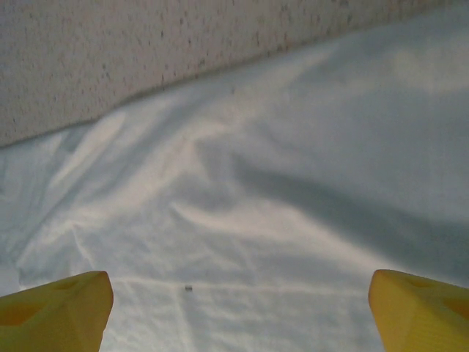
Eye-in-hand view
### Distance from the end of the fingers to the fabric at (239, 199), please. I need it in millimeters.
Around 111 mm, I'd say.

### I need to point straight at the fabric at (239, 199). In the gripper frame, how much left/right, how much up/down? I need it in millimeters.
Move the gripper 1 mm to the right and 30 mm down.

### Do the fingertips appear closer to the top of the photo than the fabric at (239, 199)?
No.

